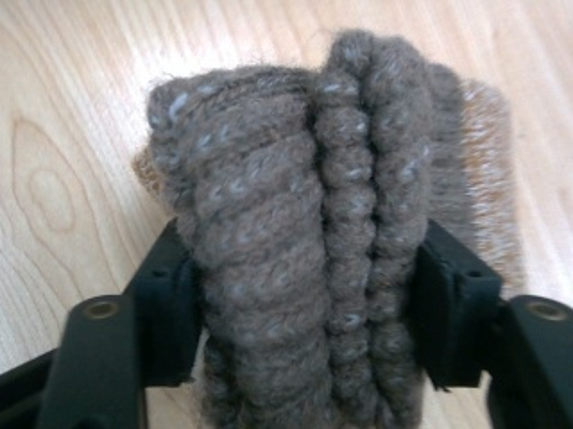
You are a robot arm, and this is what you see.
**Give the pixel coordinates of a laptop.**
The camera can't see the laptop from here.

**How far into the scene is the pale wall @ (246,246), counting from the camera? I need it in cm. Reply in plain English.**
I can't spot any pale wall.

**please estimate depth for the spot at pixel (462,333)
I need it in cm. Reply in plain English.**
The range from the camera to the spot at pixel (462,333) is 7.4 cm.

**Find out if the folded brown knit @ (317,222) is farther than 20 cm from the camera**
Nope.

**Which one's further back, the spot at pixel (269,156) or the spot at pixel (548,235)? Reply in plain English.**
Comparing the spot at pixel (548,235) and the spot at pixel (269,156), the more distant object is the spot at pixel (548,235).

